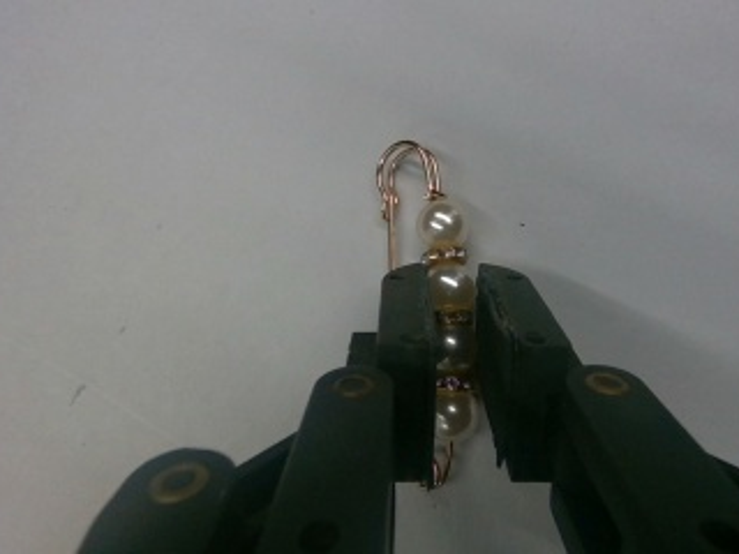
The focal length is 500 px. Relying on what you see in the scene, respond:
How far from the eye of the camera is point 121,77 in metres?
0.143

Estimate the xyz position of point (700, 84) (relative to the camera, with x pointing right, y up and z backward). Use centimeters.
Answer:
(7.6, 4.4, -10.9)

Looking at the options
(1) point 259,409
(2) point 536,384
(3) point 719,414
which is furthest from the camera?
(1) point 259,409

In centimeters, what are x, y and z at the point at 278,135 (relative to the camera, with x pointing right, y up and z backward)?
(-2.3, 3.6, -13.0)

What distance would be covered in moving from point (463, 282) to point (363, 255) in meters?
0.033

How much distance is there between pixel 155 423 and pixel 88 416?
19mm

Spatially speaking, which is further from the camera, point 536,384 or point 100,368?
point 100,368

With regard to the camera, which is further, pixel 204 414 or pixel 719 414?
pixel 204 414

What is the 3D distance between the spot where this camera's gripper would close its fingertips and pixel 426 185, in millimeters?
30

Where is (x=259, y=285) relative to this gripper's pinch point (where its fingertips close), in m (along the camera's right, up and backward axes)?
(-0.044, 0.004, -0.015)

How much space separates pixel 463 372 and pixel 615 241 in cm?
4.8

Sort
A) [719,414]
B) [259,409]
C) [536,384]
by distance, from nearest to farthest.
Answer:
1. [536,384]
2. [719,414]
3. [259,409]

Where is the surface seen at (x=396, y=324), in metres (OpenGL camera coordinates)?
(0.004, -0.008, -0.081)

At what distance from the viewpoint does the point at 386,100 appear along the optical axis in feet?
0.409

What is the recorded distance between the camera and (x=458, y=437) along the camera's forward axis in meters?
0.091

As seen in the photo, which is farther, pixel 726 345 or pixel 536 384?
pixel 726 345

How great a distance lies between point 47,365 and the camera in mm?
136

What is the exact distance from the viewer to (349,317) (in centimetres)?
12.0

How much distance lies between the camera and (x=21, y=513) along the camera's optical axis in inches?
5.19

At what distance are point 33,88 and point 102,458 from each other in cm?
10.4

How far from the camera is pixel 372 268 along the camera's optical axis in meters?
0.120

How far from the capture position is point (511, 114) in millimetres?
117

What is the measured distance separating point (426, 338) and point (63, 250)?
0.111 metres

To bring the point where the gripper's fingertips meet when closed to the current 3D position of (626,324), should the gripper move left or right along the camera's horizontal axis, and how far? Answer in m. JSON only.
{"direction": "right", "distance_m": 0.039}

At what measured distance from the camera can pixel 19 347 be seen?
0.454ft

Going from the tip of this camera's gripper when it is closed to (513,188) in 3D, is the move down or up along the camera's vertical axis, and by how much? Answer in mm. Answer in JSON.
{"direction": "up", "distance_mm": 27}
